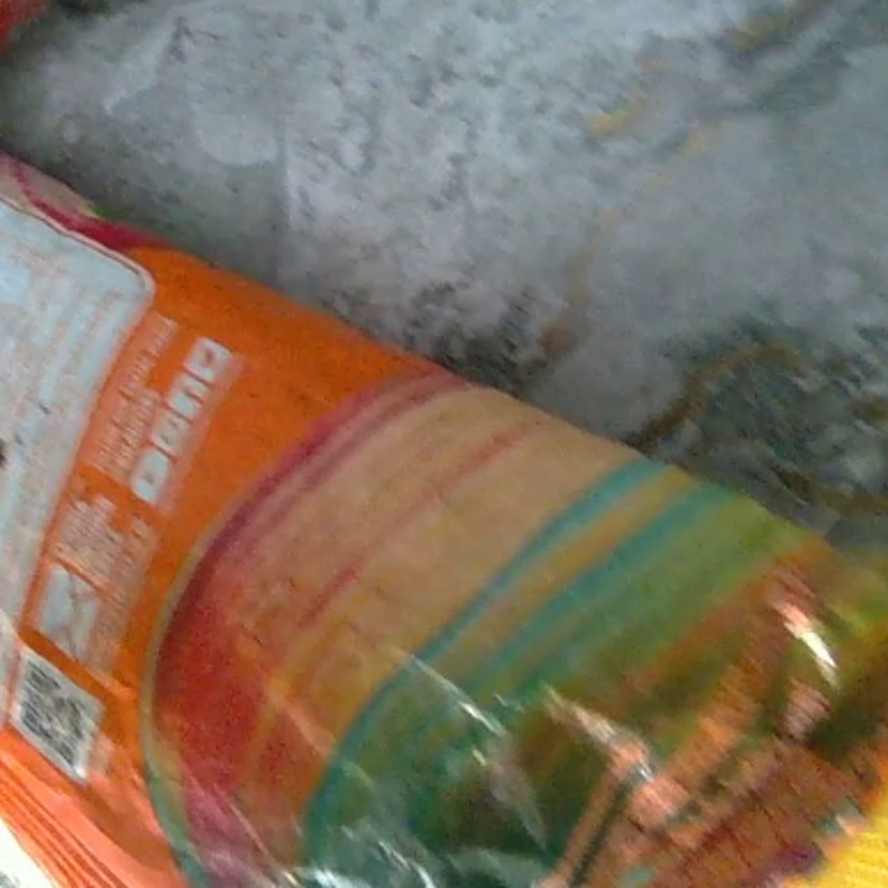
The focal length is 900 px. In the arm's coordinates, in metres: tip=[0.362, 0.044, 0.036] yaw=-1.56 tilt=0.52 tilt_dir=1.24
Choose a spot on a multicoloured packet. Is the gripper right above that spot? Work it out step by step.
Multicoloured packet: pixel (314, 631)
Where the gripper would land: (356, 713)
Offset right in the picture ≈ 0.001 m
Offset up in the picture ≈ 0.015 m
Picture right, in the arm's axes = (cos(yaw), sin(yaw)) = (cos(-1.56), sin(-1.56)) = (0.011, -1.000)
Picture up, in the arm's axes = (-sin(yaw), cos(yaw)) = (1.000, 0.011)
Move = offset right * picture right + offset up * picture up = 0.001 * (0.011, -1.000) + 0.015 * (1.000, 0.011) = (0.015, -0.001) m
Target = tip + move = (0.362, 0.044) + (0.015, -0.001) = (0.377, 0.043) m
Length of the move = sqrt(0.015^2 + (-0.001)^2) = 0.015 m
Lined up (within 0.02 m)? 0.015 < 0.02, so yes
